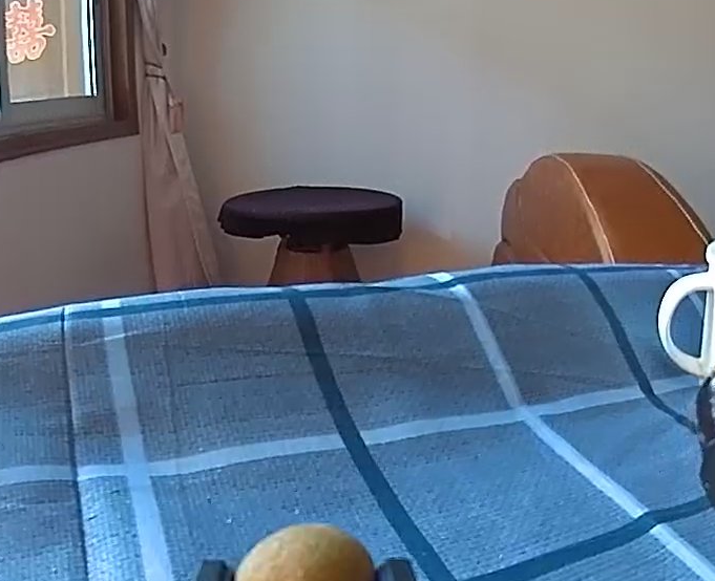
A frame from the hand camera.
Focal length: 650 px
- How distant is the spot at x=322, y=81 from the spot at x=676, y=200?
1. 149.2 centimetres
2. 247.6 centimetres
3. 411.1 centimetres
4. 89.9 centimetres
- 1
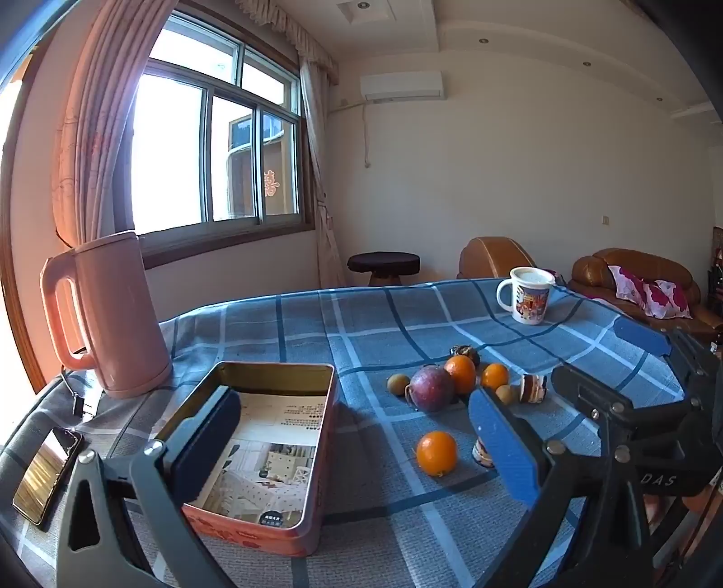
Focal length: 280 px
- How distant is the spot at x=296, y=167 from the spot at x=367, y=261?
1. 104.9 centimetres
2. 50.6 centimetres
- 1
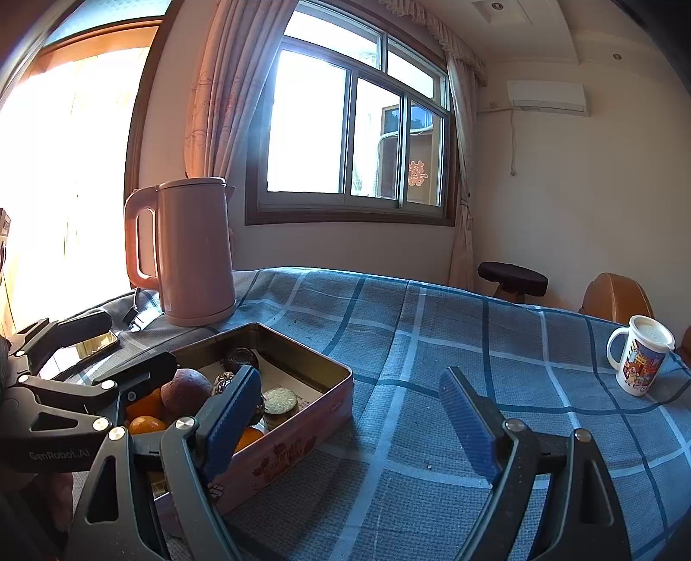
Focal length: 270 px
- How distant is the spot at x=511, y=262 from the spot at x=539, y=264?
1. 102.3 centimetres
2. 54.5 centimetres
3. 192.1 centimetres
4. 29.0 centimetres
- 4
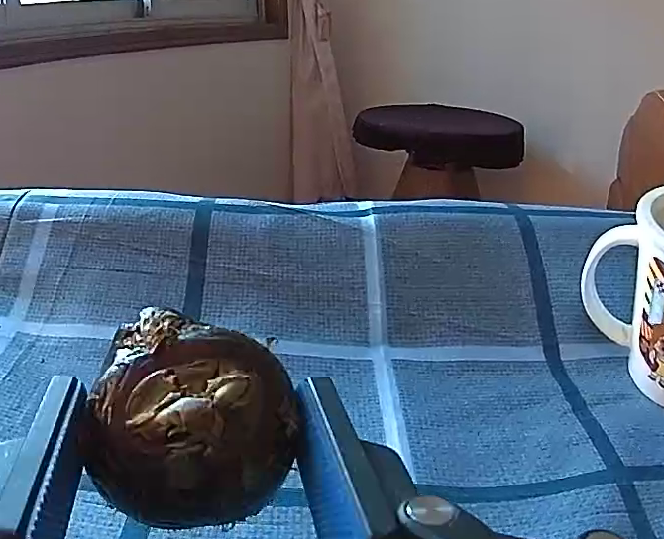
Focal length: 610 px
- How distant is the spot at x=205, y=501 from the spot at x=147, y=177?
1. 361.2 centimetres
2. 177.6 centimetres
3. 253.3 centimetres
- 2
